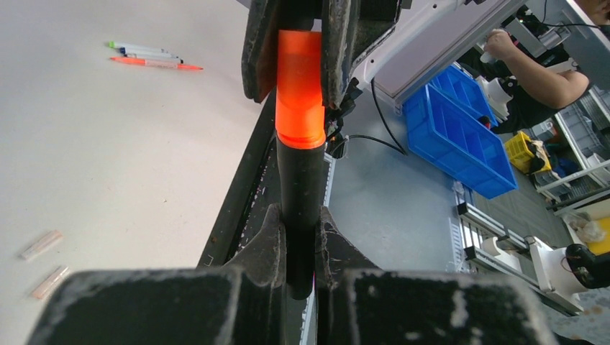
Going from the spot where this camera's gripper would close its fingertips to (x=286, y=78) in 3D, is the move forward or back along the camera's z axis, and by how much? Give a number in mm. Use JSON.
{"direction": "back", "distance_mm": 51}

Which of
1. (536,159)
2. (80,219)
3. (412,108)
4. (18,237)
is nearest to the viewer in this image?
(18,237)

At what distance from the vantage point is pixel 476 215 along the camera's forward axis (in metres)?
0.79

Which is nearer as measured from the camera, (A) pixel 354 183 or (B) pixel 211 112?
(B) pixel 211 112

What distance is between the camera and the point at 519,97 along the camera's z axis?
140.4cm

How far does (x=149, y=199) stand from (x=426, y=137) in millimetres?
621

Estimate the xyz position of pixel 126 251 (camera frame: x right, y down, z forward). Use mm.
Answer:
(-205, 88, 347)

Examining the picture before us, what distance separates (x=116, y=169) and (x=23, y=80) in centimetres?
15.3

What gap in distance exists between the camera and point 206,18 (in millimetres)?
612

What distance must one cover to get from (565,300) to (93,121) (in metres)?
1.08

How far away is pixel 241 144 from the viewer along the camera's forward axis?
0.51 meters

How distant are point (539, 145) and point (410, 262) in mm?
4513

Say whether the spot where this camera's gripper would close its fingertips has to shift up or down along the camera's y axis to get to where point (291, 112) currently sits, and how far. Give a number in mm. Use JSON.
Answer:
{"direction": "up", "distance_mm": 37}

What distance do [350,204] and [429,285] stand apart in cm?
55.8

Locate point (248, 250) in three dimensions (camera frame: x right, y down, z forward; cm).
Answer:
(-1.7, 2.2, 8.9)

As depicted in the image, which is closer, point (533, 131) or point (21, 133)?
point (21, 133)

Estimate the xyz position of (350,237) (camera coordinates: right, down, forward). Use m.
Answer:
(0.077, 0.112, 0.544)

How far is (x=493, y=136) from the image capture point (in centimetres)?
95.7

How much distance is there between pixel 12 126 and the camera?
344 mm

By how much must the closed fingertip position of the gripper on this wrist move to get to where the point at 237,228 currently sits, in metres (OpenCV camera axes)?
(-0.097, 0.059, 0.287)

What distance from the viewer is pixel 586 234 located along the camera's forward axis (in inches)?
152.03

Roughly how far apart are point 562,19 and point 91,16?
1036mm

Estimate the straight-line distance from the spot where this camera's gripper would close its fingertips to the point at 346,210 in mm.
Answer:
430

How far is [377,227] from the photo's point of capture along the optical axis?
597 millimetres

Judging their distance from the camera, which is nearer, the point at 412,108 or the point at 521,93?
the point at 412,108

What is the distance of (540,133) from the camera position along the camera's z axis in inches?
167.82

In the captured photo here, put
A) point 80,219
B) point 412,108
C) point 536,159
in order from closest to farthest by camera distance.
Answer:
1. point 80,219
2. point 412,108
3. point 536,159
